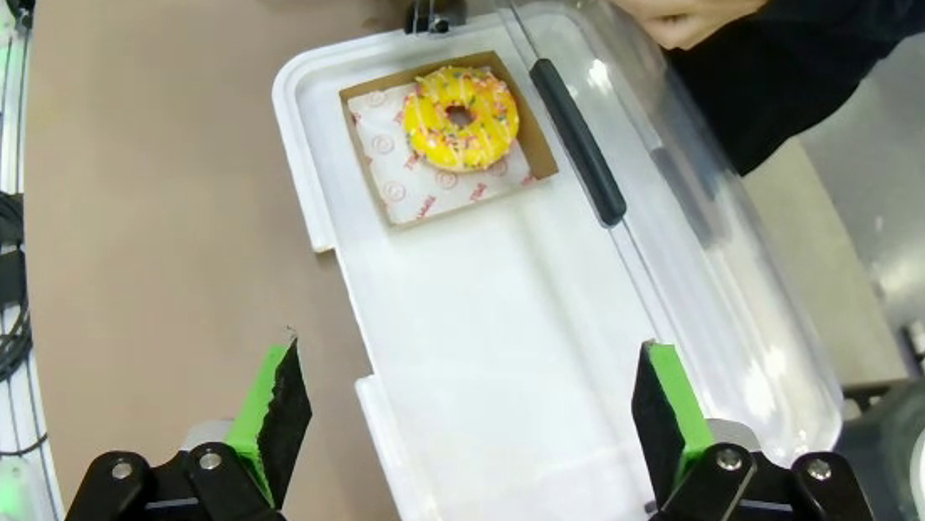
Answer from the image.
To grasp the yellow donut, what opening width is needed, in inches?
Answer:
3.7 inches
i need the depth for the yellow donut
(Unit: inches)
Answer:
18.9 inches
